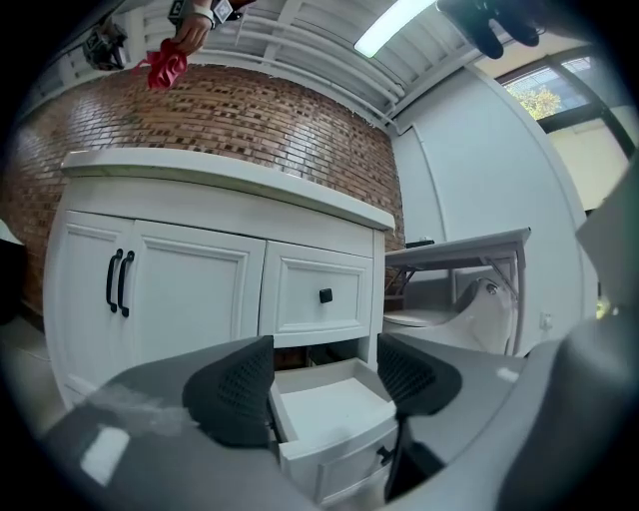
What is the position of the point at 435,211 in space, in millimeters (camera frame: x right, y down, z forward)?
(862, -348, 952)

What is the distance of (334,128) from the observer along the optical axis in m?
1.017

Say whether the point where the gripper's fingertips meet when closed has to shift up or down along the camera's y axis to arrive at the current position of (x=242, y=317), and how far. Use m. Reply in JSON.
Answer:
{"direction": "down", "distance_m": 0.062}

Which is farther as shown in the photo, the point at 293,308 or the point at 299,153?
the point at 299,153

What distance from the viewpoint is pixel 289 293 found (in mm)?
304

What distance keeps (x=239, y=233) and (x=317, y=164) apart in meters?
0.860

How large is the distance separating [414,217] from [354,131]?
3.067 feet

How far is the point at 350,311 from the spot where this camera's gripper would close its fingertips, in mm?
278

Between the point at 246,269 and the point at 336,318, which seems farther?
the point at 336,318

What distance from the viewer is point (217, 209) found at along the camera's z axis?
0.255 metres

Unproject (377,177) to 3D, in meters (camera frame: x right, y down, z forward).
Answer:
(0.474, -0.672, 1.135)

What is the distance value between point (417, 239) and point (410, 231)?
0.096 metres

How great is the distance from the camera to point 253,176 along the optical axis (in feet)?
0.838

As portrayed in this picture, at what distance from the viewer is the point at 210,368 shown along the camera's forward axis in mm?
43

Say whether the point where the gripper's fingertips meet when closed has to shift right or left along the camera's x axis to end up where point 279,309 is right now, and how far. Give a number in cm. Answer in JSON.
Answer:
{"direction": "left", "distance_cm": 9.3}

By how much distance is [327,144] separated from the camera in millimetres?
963

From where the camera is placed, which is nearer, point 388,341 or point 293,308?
point 388,341

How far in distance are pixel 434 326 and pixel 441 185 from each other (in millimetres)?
1040

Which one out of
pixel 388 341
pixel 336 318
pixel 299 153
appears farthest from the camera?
pixel 299 153

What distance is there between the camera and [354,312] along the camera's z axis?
0.370 meters

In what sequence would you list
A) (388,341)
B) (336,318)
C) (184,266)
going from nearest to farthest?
(388,341), (184,266), (336,318)

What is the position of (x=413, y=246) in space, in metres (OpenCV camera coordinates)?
(0.496, -0.060, 0.735)

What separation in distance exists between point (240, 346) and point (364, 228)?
0.407 metres

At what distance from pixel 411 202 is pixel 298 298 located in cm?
129.2

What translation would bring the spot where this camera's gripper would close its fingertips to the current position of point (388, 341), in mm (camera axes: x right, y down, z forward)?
(31, -5, -34)

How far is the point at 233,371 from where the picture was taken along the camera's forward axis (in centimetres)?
5.0

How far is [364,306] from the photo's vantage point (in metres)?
0.382
